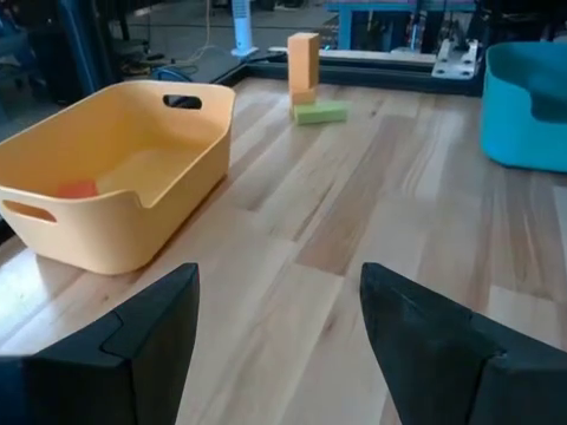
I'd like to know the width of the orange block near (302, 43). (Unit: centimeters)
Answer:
Probably around 3.6 centimeters.
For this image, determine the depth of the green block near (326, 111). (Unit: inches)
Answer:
I'd say 18.3 inches.
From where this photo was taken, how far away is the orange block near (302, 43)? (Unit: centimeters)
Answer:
Maybe 45.5 centimeters.
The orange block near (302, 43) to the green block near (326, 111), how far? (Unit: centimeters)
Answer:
Roughly 8.5 centimeters in a straight line.
